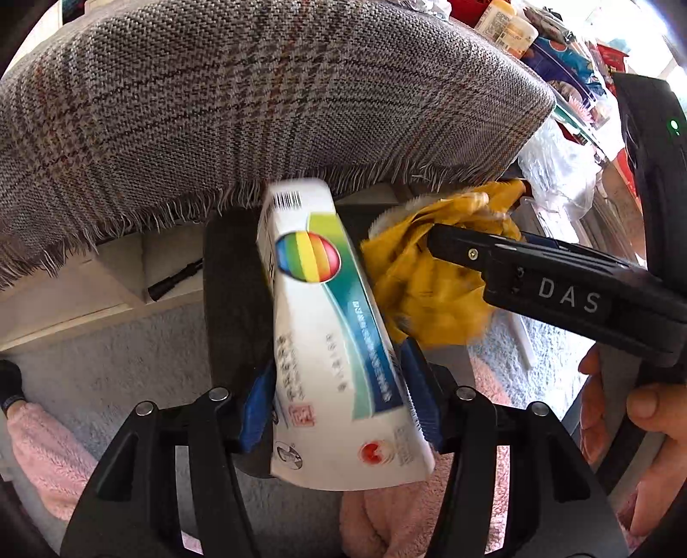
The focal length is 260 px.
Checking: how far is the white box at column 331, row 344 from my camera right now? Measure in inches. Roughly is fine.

The white box at column 331, row 344 sits about 4 in away.

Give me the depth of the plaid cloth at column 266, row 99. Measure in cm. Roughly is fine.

Approximately 11 cm.

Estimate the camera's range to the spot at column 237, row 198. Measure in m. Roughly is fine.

I'd say 0.17 m.

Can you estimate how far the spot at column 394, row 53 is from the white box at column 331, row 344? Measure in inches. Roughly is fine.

My estimate is 6 in.

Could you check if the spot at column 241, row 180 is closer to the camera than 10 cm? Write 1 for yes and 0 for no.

0

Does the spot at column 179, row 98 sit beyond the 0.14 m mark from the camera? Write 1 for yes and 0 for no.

0

